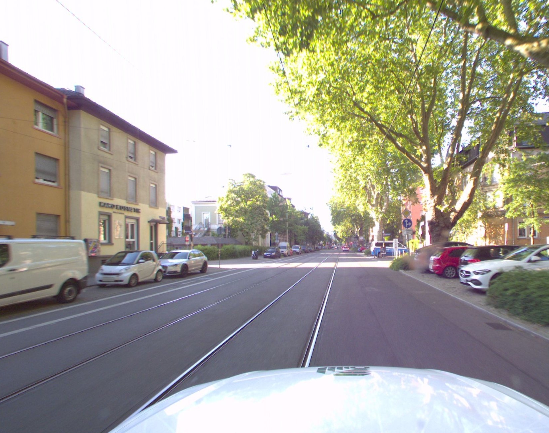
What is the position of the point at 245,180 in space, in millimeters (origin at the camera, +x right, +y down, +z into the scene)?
(-4194, -5811, 56674)

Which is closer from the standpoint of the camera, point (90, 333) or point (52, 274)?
point (90, 333)

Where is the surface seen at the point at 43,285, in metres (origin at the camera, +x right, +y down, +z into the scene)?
(-6.37, 2.02, 10.61)

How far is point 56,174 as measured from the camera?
69.6ft

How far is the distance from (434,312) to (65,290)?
36.2 ft

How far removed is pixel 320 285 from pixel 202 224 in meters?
52.4

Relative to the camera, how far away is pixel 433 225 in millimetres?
18156

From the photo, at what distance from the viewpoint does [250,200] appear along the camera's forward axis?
60621 mm

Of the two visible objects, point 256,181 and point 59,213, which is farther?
point 256,181

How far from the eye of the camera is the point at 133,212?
2605 cm

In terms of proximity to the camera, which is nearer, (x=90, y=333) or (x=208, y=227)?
(x=90, y=333)

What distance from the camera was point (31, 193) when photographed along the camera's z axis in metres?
19.5

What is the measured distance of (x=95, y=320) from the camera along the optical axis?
8041mm

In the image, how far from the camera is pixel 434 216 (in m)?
18.2

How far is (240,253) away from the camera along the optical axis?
46.6 meters

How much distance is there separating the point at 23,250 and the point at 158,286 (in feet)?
18.5

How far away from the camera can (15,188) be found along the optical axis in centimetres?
1874

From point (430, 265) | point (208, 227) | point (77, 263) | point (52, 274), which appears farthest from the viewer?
point (208, 227)

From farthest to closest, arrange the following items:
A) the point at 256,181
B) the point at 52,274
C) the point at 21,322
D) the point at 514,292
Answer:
the point at 256,181 → the point at 52,274 → the point at 21,322 → the point at 514,292

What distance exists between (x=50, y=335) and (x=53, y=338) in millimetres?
376

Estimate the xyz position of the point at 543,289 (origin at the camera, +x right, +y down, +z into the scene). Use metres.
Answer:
(5.25, 1.39, 5.32)

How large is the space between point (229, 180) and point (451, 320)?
168 ft

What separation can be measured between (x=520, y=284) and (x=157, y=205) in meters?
27.3
